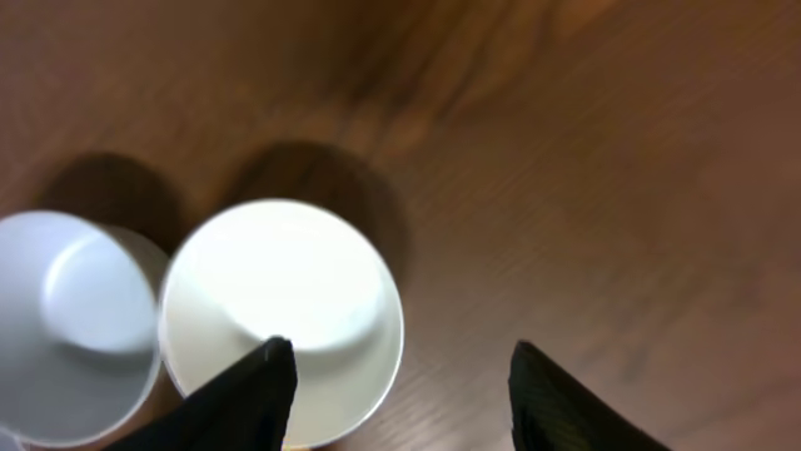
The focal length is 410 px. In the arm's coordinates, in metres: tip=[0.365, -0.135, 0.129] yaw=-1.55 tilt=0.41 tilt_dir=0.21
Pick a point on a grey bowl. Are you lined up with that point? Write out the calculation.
Grey bowl: pixel (75, 318)
Going straight down, the gripper lands at: (417, 278)
Gap right in the picture: about -0.214 m
Gap up in the picture: about -0.032 m
Picture right, in the arm's axes = (cos(yaw), sin(yaw)) = (cos(-1.55), sin(-1.55)) = (0.021, -1.000)
Picture up, in the arm's axes = (-sin(yaw), cos(yaw)) = (1.000, 0.021)
Move = gap right * picture right + gap up * picture up = -0.214 * (0.021, -1.000) + (-0.032) * (1.000, 0.021) = (-0.036, 0.213) m
New position = tip + move = (0.365, -0.135) + (-0.036, 0.213) = (0.329, 0.078) m
Distance to move = sqrt((-0.036)^2 + 0.213^2) = 0.216 m
Lined up (within 0.02 m)? 0.216 >= 0.02, so no
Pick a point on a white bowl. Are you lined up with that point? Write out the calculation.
White bowl: pixel (282, 295)
Going straight down, the gripper lands at: (417, 278)
Gap right in the picture: about -0.079 m
Gap up in the picture: about -0.012 m
Picture right, in the arm's axes = (cos(yaw), sin(yaw)) = (cos(-1.55), sin(-1.55)) = (0.021, -1.000)
Picture up, in the arm's axes = (-sin(yaw), cos(yaw)) = (1.000, 0.021)
Move = gap right * picture right + gap up * picture up = -0.079 * (0.021, -1.000) + (-0.012) * (1.000, 0.021) = (-0.014, 0.079) m
New position = tip + move = (0.365, -0.135) + (-0.014, 0.079) = (0.351, -0.056) m
Distance to move = sqrt((-0.014)^2 + 0.079^2) = 0.080 m
Lined up (within 0.02 m)? 0.080 >= 0.02, so no
